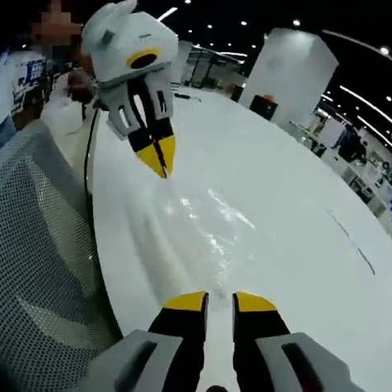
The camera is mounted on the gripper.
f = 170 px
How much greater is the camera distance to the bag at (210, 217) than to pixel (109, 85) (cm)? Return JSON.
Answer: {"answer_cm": 15.0}
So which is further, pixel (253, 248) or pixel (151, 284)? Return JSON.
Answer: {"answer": "pixel (253, 248)"}
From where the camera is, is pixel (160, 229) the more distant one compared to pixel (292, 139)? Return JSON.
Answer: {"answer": false}
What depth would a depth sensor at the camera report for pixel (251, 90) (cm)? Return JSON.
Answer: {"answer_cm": 223.0}
